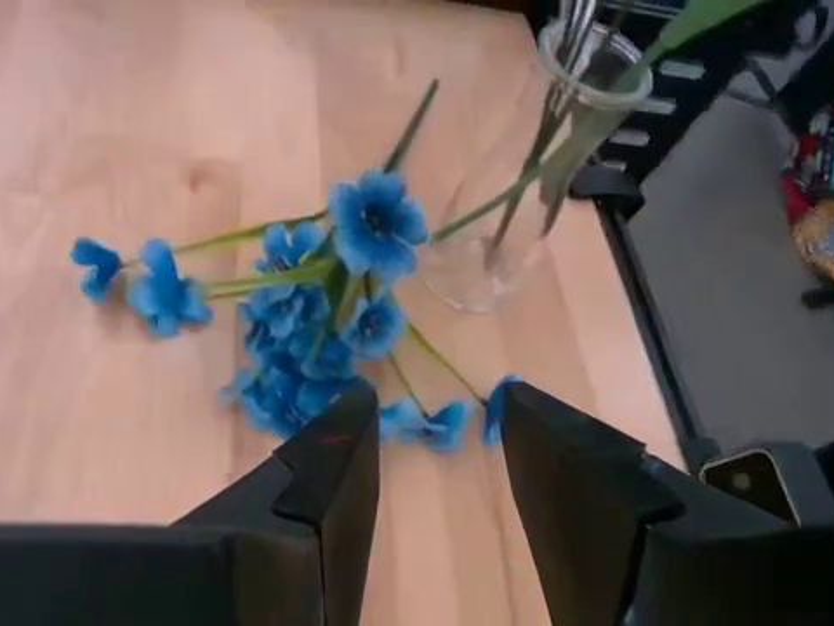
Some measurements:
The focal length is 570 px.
(1) Which way, right or left, should the vase be pushed, as seen from the camera, to bring it to the middle of the picture?
Solution: Left
(2) If the vase were shoved to the right across the picture, would it head toward the middle or the edge?
Solution: The edge
